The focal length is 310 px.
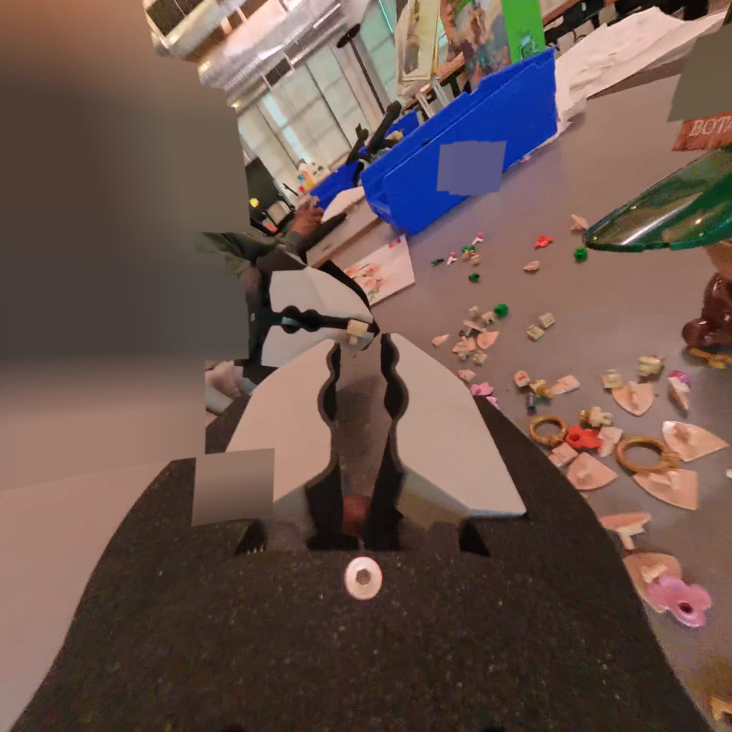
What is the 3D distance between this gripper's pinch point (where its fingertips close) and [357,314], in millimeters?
15

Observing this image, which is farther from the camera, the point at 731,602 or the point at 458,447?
the point at 731,602

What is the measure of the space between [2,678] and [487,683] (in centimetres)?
17.1

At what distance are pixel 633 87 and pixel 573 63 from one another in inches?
9.50

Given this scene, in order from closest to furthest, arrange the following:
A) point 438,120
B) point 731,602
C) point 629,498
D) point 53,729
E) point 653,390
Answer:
point 53,729
point 731,602
point 629,498
point 653,390
point 438,120

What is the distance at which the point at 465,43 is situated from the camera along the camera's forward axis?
32.56 inches

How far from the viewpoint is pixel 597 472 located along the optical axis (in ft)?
0.463

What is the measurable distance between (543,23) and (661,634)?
3.007 meters

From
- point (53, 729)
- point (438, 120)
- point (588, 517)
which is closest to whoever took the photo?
point (53, 729)

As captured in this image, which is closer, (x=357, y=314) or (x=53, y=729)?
(x=53, y=729)

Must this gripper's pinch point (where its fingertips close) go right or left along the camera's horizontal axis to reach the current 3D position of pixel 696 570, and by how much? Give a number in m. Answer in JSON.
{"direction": "right", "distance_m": 0.116}

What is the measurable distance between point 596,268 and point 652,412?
13.5cm

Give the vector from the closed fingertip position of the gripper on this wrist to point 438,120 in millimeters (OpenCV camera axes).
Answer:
(143, -469, 456)

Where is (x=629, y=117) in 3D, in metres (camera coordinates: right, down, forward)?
(0.327, -0.309, 0.382)

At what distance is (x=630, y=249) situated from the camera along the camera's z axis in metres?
0.085

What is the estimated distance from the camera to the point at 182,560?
5.5cm

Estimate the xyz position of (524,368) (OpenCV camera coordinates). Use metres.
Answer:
(0.107, 0.002, 0.207)

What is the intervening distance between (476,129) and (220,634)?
580 millimetres

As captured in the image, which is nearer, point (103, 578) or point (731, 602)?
point (103, 578)

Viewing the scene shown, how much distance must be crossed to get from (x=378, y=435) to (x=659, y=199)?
19.7 cm

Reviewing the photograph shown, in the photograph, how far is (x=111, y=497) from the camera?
0.522 feet

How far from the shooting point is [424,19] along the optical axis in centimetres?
81.9

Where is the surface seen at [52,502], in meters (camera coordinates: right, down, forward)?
(-0.156, 0.068, 0.153)

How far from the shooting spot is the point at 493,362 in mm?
226

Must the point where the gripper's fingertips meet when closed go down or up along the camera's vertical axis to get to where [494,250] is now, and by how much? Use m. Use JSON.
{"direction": "up", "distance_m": 0.116}

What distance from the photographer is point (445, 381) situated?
0.325 ft

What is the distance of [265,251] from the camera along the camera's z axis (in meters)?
1.007
